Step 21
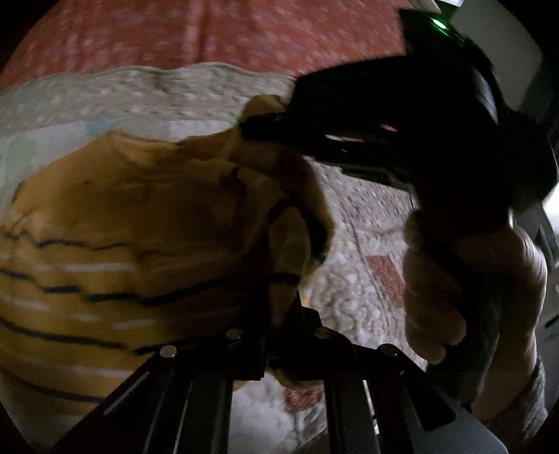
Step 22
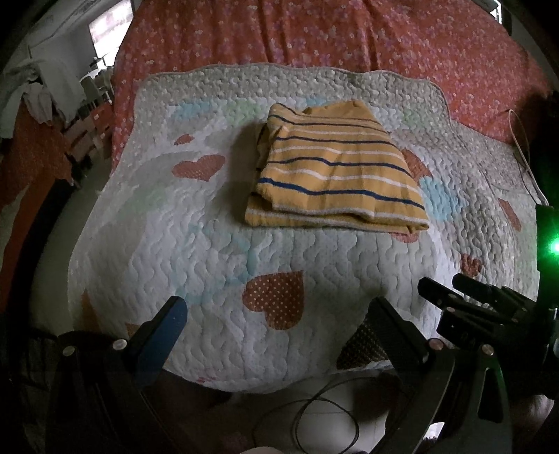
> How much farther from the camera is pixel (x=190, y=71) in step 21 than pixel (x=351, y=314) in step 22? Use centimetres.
3.4
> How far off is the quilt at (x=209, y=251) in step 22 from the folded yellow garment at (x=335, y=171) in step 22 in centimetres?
15.6
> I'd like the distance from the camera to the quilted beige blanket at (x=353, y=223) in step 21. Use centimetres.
29.1
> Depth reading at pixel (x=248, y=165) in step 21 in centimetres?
12.5
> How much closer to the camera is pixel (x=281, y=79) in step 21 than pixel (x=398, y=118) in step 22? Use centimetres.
11.2
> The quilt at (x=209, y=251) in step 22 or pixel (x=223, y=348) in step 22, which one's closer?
pixel (x=223, y=348) in step 22
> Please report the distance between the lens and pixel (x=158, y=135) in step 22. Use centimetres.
40.3
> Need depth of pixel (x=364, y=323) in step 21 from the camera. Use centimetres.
19.9
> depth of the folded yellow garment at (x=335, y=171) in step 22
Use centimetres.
21.0
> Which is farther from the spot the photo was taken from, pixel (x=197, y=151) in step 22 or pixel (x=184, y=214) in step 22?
pixel (x=197, y=151) in step 22
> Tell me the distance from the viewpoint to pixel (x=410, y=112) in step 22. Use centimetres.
38.5
